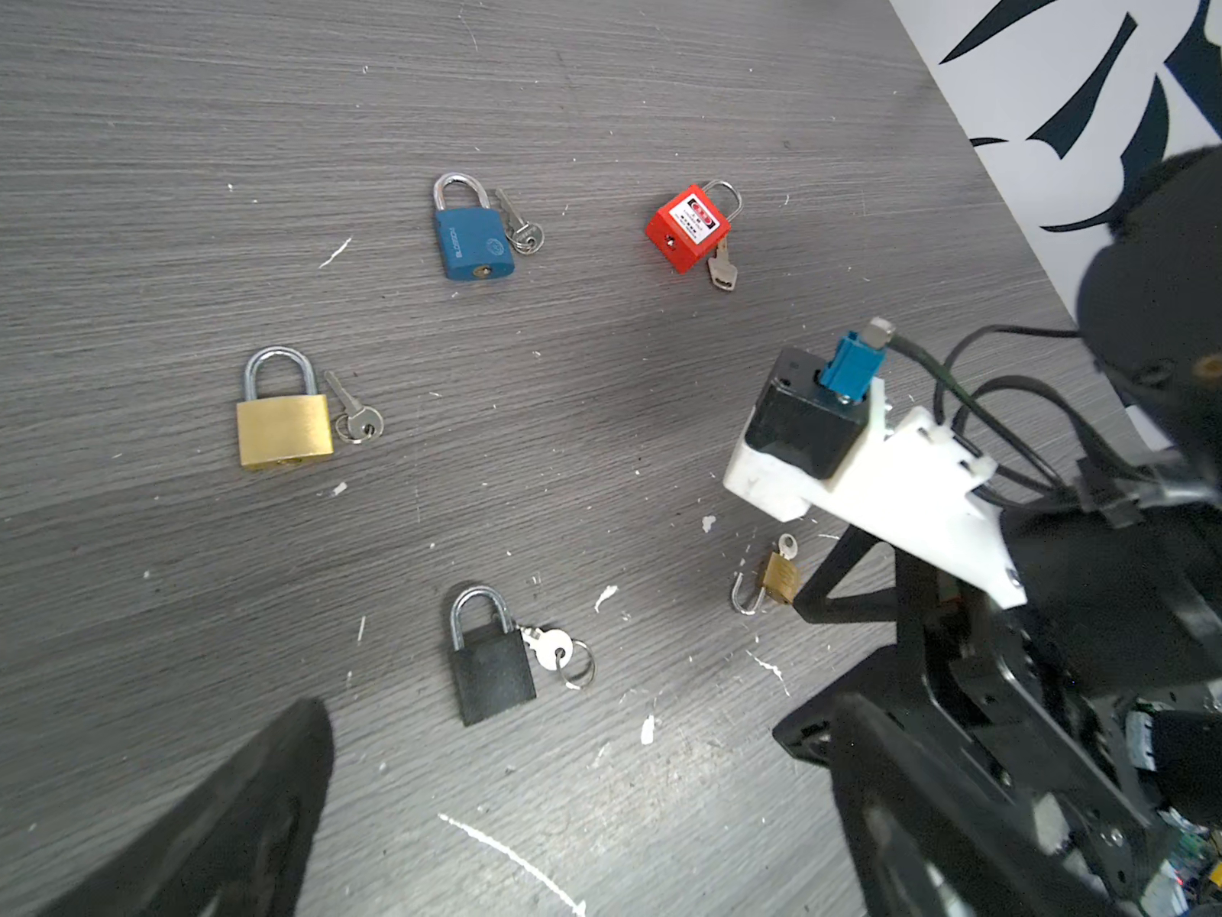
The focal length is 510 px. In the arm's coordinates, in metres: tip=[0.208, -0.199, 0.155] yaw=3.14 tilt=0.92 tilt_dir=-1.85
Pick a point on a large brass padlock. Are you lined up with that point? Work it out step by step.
Large brass padlock: at (285, 420)
Going straight down, the gripper lands at: (455, 701)
Error right in the image ≈ -0.083 m
Error up in the image ≈ 0.105 m
Image right, in the arm's axes = (cos(yaw), sin(yaw)) = (cos(3.14), sin(3.14)) = (-1.000, 0.002)
Image up, in the arm's axes = (-sin(yaw), cos(yaw)) = (-0.002, -1.000)
Move = error right × image right + error up × image up = -0.083 × (-1.000, 0.002) + 0.105 × (-0.002, -1.000) = (0.083, -0.105) m
New position = tip + move = (0.208, -0.199) + (0.083, -0.105) = (0.291, -0.304) m
Length of the move = √(0.083² + (-0.105)²) = 0.134 m
Lined up (within 0.02 m)? 0.134 ≥ 0.02, so no
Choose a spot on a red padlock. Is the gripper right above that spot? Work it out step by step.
Red padlock: at (687, 225)
Going straight down, the gripper lands at: (455, 701)
Error right in the image ≈ 0.125 m
Error up in the image ≈ 0.261 m
Image right, in the arm's axes = (cos(yaw), sin(yaw)) = (cos(3.14), sin(3.14)) = (-1.000, 0.002)
Image up, in the arm's axes = (-sin(yaw), cos(yaw)) = (-0.002, -1.000)
Move = error right × image right + error up × image up = 0.125 × (-1.000, 0.002) + 0.261 × (-0.002, -1.000) = (-0.126, -0.261) m
New position = tip + move = (0.208, -0.199) + (-0.126, -0.261) = (0.082, -0.460) m
Length of the move = √((-0.126)² + (-0.261)²) = 0.290 m
Lined up (within 0.02 m)? 0.290 ≥ 0.02, so no
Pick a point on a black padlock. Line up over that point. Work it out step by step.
Black padlock: at (491, 675)
Going straight down, the gripper lands at: (455, 701)
Error right in the image ≈ 0.013 m
Error up in the image ≈ 0.010 m
Image right, in the arm's axes = (cos(yaw), sin(yaw)) = (cos(3.14), sin(3.14)) = (-1.000, 0.002)
Image up, in the arm's axes = (-sin(yaw), cos(yaw)) = (-0.002, -1.000)
Move = error right × image right + error up × image up = 0.013 × (-1.000, 0.002) + 0.010 × (-0.002, -1.000) = (-0.013, -0.010) m
New position = tip + move = (0.208, -0.199) + (-0.013, -0.010) = (0.195, -0.209) m
Length of the move = √((-0.013)² + (-0.010)²) = 0.016 m
Lined up to begin with (within 0.02 m)? 0.016 < 0.02, so yes
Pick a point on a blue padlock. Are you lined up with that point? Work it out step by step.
Blue padlock: at (472, 238)
Going straight down, the gripper lands at: (455, 701)
Error right in the image ≈ -0.011 m, ignoring height (the point only appears right of the landing spot because of the viewpoint)
Error up in the image ≈ 0.215 m
Image right, in the arm's axes = (cos(yaw), sin(yaw)) = (cos(3.14), sin(3.14)) = (-1.000, 0.002)
Image up, in the arm's axes = (-sin(yaw), cos(yaw)) = (-0.002, -1.000)
Move = error right × image right + error up × image up = -0.011 × (-1.000, 0.002) + 0.215 × (-0.002, -1.000) = (0.011, -0.215) m
New position = tip + move = (0.208, -0.199) + (0.011, -0.215) = (0.219, -0.414) m
Length of the move = √(0.011² + (-0.215)²) = 0.215 m
Lined up (within 0.02 m)? 0.215 ≥ 0.02, so no
